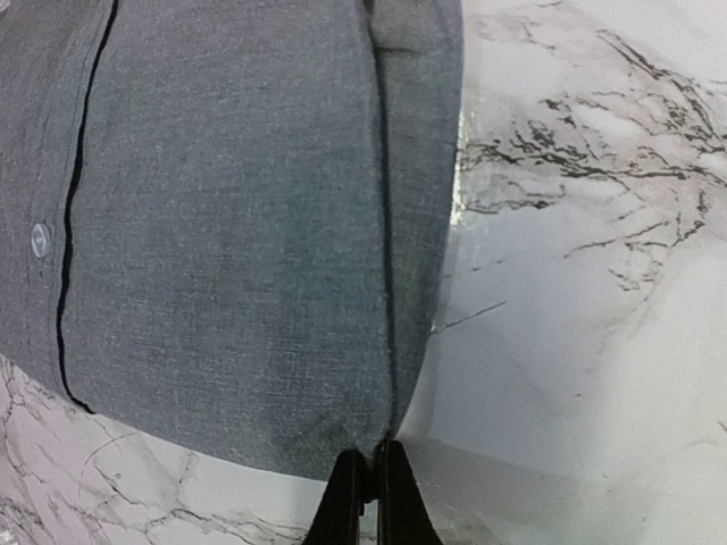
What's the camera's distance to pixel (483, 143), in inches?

3.5

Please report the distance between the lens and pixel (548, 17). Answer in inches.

3.3

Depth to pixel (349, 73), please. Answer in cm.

9.6

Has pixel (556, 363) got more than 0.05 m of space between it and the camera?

Yes

